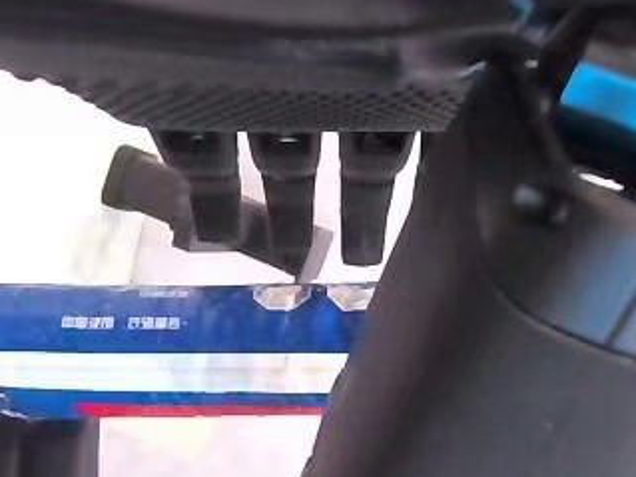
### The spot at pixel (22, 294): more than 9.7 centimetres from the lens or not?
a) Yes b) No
a

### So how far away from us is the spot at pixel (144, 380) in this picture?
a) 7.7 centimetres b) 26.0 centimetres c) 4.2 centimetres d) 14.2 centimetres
d

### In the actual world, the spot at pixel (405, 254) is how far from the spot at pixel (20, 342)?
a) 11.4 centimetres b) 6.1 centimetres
a

